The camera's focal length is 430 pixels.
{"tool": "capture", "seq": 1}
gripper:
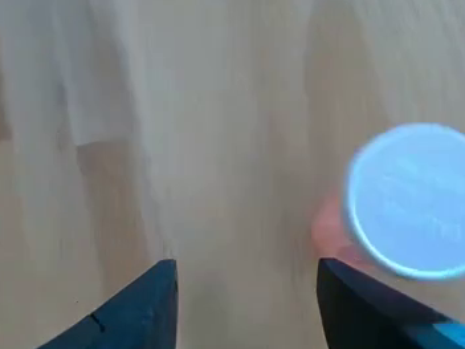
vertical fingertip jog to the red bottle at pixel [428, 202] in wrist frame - 30 mm up
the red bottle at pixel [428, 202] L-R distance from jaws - 26 mm to the right
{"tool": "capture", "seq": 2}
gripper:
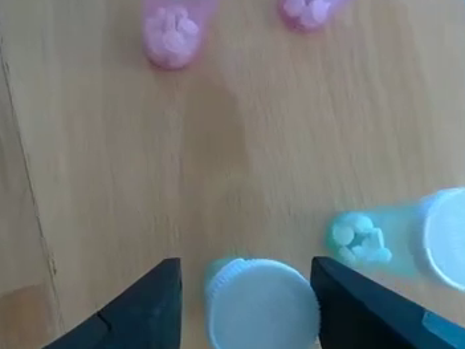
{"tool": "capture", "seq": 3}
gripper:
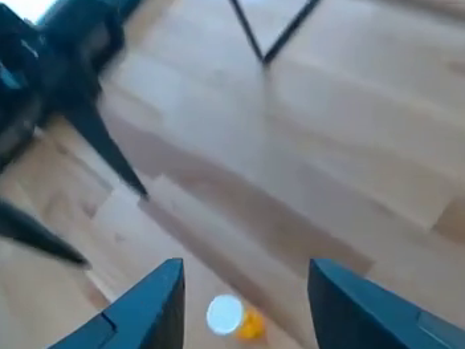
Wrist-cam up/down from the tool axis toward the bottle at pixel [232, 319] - down
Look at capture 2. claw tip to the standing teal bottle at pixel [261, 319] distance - 16 mm
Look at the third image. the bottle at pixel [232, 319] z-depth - 328 mm
